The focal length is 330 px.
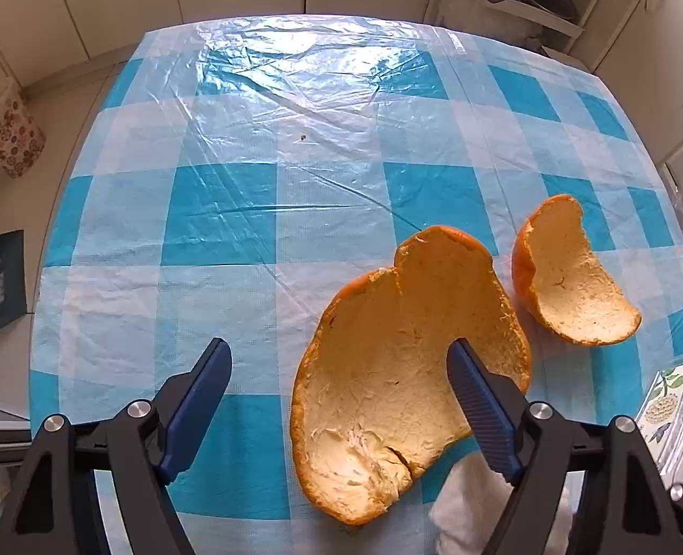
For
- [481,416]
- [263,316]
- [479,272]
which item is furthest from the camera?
[263,316]

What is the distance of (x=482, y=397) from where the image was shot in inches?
3.29

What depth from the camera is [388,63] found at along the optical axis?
19.6 cm

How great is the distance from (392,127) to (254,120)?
0.264 feet

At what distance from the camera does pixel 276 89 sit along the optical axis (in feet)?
0.581

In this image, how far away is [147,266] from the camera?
13.5 centimetres

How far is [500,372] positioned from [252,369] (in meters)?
0.097

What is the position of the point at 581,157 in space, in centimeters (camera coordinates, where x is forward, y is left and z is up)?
(19.2, -18.8, 9.0)

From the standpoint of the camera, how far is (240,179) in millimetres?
155

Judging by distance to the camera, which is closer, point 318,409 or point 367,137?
point 318,409

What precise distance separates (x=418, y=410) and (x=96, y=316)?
151 millimetres

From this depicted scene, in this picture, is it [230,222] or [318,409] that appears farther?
[230,222]

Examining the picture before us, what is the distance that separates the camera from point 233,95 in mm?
173

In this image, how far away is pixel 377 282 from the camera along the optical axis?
111 mm

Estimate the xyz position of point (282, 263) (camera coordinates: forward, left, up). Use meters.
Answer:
(0.144, 0.026, 0.006)

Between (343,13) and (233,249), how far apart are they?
960mm

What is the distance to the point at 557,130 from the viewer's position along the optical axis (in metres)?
0.198

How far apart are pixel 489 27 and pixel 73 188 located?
928 millimetres

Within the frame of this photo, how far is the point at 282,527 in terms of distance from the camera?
107mm

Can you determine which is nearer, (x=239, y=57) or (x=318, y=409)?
(x=318, y=409)

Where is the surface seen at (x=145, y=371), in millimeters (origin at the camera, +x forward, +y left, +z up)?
(121, 85, -43)

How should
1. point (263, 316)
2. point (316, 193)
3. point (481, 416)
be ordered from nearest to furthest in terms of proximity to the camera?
point (481, 416) → point (263, 316) → point (316, 193)

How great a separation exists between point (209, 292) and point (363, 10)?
989 mm
